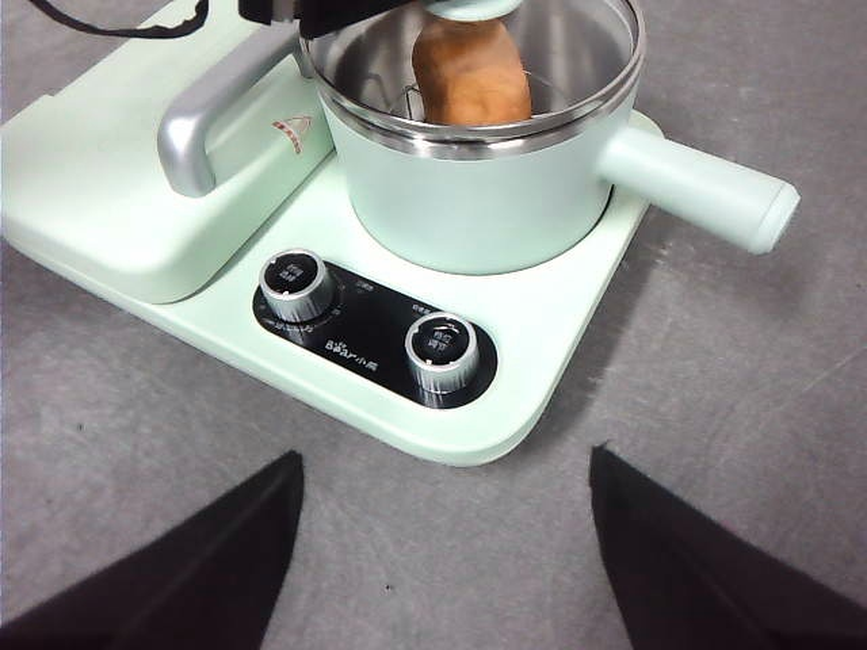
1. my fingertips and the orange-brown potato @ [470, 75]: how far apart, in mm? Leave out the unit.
219
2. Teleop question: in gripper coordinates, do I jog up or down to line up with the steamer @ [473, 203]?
up
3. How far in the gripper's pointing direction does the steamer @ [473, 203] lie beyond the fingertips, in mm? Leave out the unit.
175
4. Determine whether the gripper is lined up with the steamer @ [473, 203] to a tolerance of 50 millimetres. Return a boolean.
true
